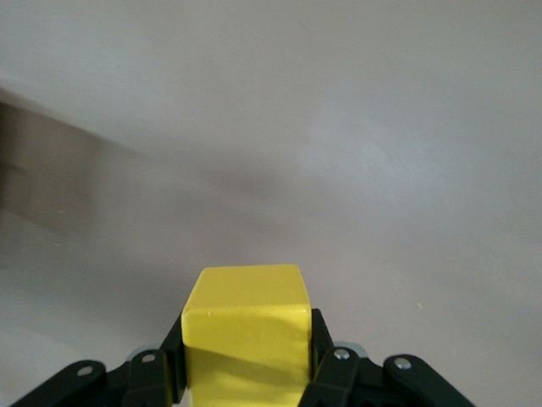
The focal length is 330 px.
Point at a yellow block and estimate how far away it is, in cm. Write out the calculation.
Location: (246, 320)
Endpoints: (183, 335), (310, 335)
Apparent span = 310 - 183 = 127 px
Actual span ≈ 4.9 cm
Distance from the camera = focal length × actual span / apparent span = 330 × 4.9 / 127 = 12.7 cm
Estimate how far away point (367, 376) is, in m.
0.11
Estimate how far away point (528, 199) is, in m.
0.41
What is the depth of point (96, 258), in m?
0.51
